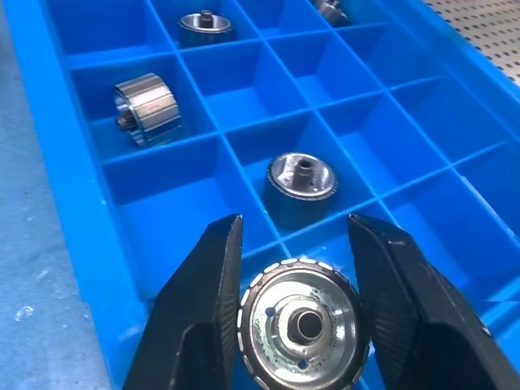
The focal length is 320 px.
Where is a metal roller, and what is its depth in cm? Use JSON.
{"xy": [147, 105], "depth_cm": 15.5}
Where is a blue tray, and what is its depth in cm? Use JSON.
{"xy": [387, 97], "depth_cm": 18.9}
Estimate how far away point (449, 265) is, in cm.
17.5
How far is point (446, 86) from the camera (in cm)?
20.4
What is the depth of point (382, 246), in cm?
8.2
